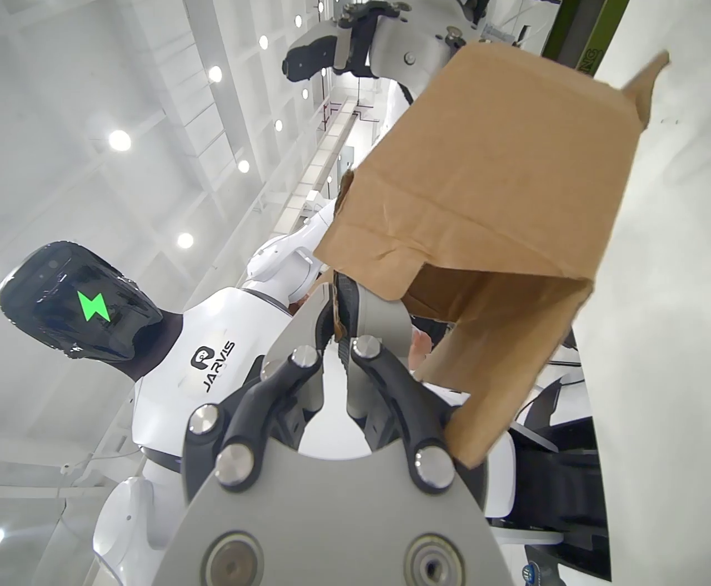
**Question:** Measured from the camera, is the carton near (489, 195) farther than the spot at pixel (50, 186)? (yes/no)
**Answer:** no

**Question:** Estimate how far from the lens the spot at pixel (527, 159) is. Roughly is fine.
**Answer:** Estimated at 84 millimeters.

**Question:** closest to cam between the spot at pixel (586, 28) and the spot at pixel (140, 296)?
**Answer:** The spot at pixel (140, 296) is nearer.

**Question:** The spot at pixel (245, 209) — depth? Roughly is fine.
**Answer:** The depth is 5188 millimeters.

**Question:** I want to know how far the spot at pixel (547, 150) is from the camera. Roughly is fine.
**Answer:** Roughly 86 millimeters.

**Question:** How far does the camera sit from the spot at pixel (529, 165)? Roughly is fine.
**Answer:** 83 millimeters or so.

